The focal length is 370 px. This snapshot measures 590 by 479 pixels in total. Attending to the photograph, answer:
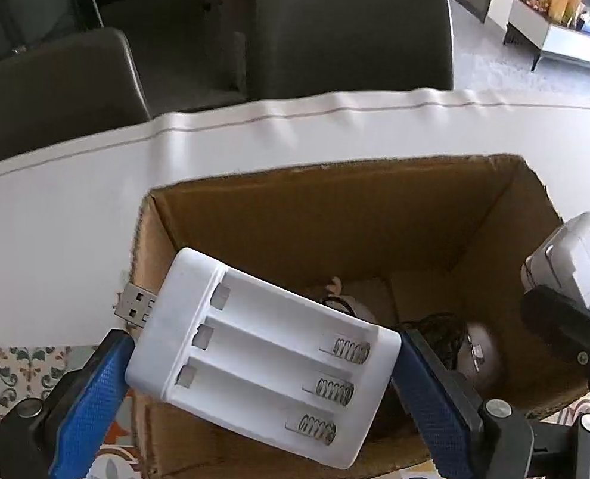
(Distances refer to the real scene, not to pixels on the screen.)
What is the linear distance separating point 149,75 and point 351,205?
192.2 centimetres

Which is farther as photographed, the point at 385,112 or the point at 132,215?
the point at 385,112

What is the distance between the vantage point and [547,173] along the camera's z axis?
406mm

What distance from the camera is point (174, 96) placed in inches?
63.48

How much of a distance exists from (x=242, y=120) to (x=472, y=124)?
0.313 metres

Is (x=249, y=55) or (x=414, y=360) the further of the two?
(x=249, y=55)

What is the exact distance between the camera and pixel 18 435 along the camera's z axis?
0.176ft

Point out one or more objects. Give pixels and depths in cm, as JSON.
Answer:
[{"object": "cardboard box", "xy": [327, 212], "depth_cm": 22.1}, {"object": "battery charger", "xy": [264, 370], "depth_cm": 10.8}]

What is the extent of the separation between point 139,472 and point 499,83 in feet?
7.652

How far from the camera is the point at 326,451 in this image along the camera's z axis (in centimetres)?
9.8

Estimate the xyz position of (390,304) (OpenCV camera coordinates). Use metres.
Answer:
(0.083, 0.056, 0.307)

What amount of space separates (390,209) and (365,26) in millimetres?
486

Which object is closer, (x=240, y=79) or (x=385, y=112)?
(x=385, y=112)

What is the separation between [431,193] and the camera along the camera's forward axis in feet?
0.718

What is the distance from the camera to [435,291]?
1.015 ft

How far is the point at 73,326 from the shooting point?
0.300 meters

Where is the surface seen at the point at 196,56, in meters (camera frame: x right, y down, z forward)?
(-0.529, -1.021, 1.808)

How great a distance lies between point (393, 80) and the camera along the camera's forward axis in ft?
2.006
